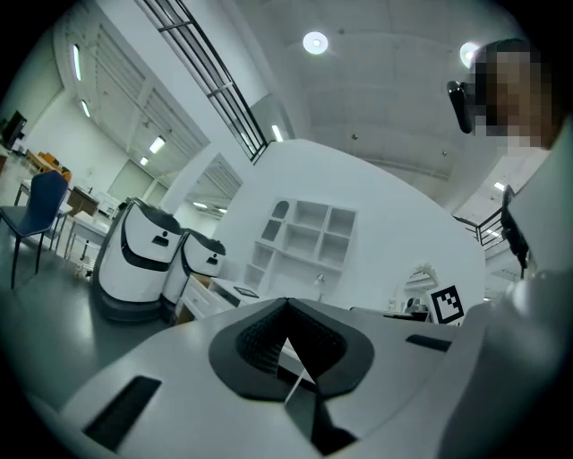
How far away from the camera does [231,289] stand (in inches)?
41.01

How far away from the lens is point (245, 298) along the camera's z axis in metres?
0.951

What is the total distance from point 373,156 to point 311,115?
276.4 cm

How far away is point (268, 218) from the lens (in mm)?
1581

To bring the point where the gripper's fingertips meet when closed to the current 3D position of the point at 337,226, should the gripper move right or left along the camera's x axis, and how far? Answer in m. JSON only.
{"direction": "right", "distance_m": 0.599}

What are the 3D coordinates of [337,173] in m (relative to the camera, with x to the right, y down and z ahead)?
(0.770, -0.859, 1.862)

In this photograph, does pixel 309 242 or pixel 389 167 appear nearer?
pixel 309 242

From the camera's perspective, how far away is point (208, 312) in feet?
2.324

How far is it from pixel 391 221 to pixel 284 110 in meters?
3.880

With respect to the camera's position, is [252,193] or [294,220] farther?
[252,193]

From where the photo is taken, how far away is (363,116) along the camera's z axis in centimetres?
317.3

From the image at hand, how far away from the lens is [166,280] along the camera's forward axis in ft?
3.759

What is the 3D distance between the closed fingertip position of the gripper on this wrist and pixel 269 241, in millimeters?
1344

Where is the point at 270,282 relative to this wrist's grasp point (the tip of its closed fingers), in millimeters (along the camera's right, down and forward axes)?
(-172, 526, 1331)

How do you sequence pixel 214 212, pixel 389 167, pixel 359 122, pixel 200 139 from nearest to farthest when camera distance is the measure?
pixel 200 139, pixel 359 122, pixel 389 167, pixel 214 212

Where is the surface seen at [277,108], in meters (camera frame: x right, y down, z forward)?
(-0.267, -3.838, 3.399)

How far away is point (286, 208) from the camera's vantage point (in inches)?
61.20

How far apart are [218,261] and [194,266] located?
32.3 centimetres

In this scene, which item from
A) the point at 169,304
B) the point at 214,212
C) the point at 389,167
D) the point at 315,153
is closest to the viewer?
the point at 169,304

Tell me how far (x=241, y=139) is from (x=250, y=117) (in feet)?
1.894

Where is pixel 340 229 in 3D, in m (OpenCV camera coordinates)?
(0.629, -0.009, 1.479)

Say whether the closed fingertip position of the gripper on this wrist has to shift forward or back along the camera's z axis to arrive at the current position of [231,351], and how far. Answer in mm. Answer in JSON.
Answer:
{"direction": "back", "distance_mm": 61}

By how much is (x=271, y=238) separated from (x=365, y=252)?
102.5 centimetres

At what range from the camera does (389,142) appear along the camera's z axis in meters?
3.434

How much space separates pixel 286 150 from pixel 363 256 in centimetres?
246.1

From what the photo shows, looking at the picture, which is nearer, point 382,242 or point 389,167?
point 382,242

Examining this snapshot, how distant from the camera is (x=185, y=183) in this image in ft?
5.291
